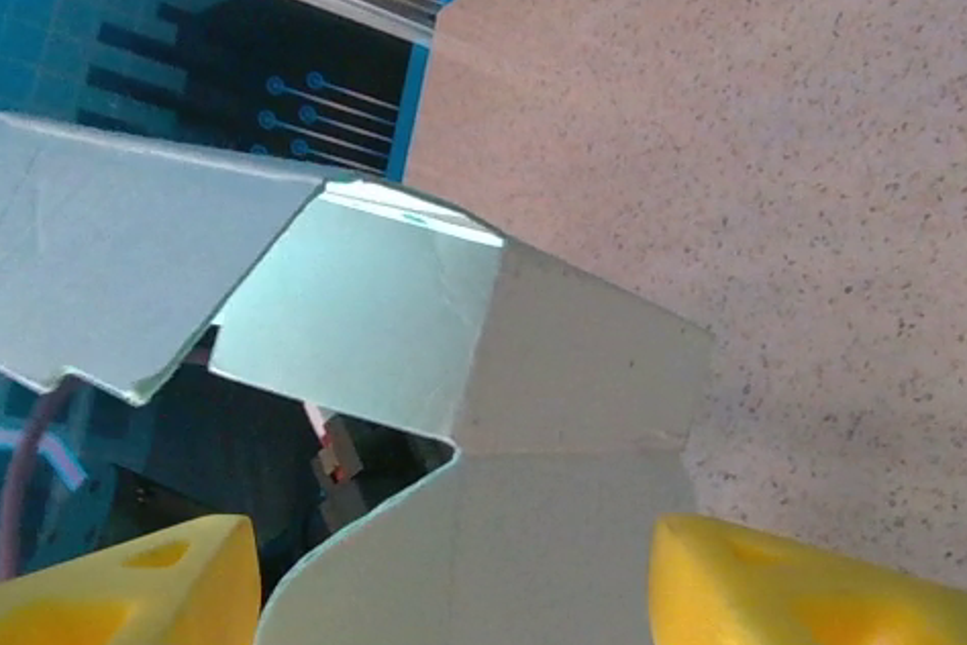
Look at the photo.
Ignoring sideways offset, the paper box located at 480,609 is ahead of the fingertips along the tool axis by 3.1 cm.
